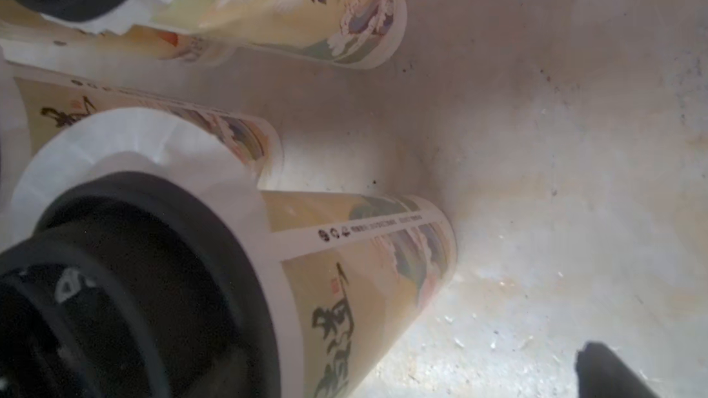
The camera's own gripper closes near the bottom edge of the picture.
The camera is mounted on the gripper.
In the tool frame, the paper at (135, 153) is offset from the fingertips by 7 cm to the left, 4 cm up and 3 cm forward.
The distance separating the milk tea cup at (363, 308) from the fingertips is 4 cm.
